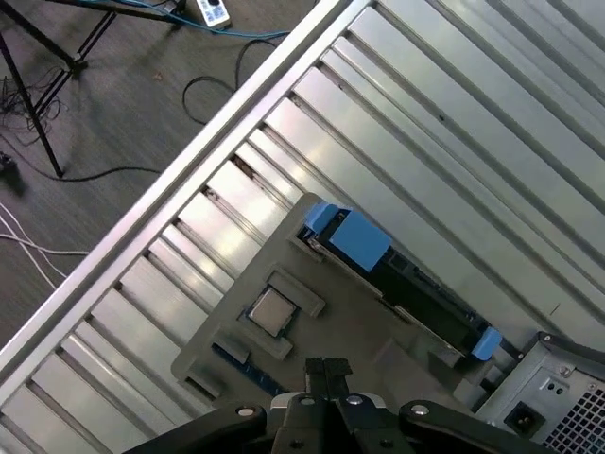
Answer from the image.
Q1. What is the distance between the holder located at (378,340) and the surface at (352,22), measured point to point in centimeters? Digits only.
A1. 30.1

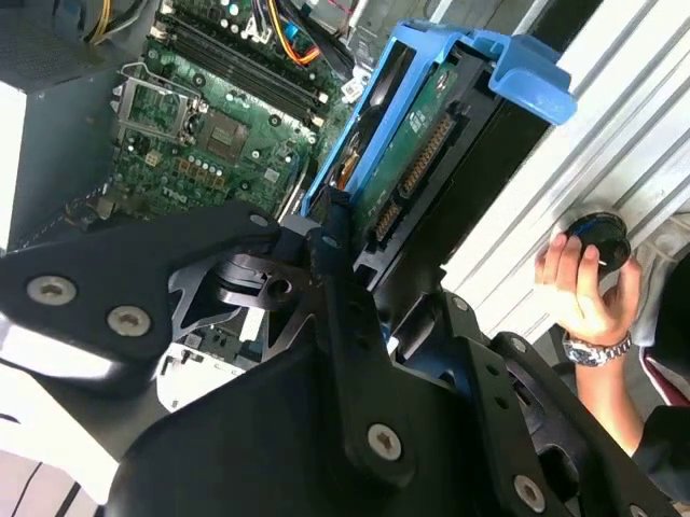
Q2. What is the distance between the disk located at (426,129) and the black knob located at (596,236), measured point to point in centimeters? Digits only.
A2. 38.1

